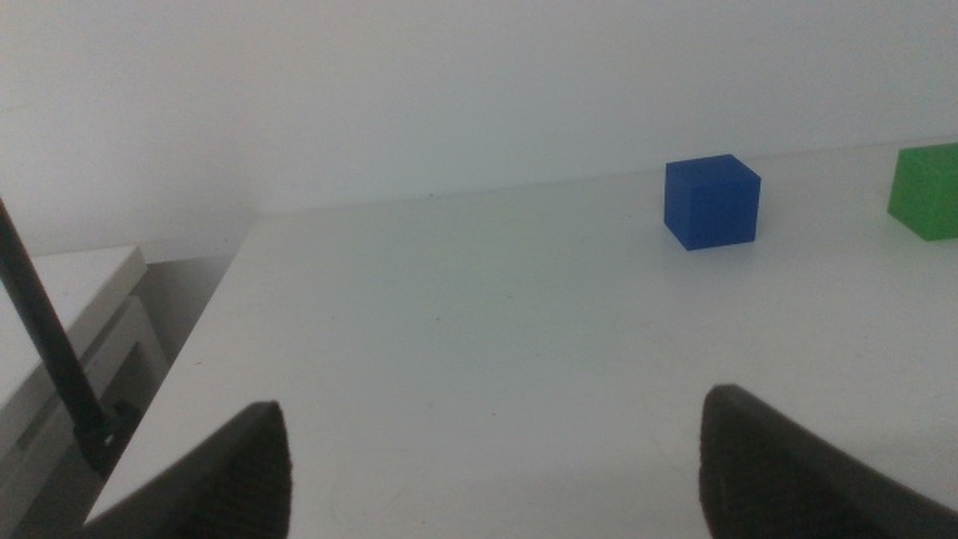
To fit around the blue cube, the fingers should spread 68 mm.
